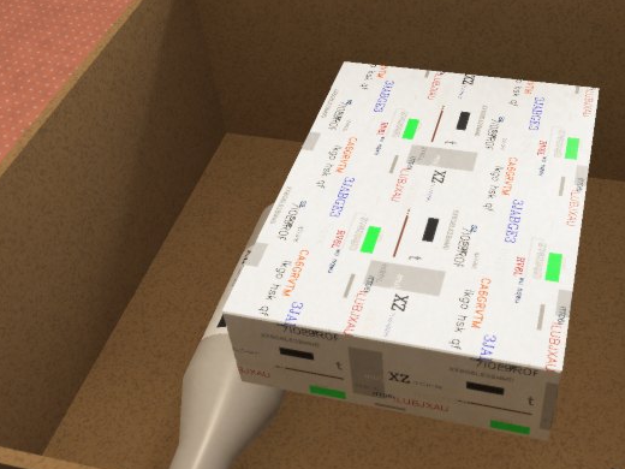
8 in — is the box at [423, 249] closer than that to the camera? No
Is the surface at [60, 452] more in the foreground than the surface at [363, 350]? No
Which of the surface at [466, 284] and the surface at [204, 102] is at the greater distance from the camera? The surface at [204, 102]
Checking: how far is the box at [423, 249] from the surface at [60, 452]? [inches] Around 10.4 in
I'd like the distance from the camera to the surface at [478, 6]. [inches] Around 22.7 in
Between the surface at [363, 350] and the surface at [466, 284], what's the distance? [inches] Around 2.3 in
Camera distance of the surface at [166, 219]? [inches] Around 25.6 in
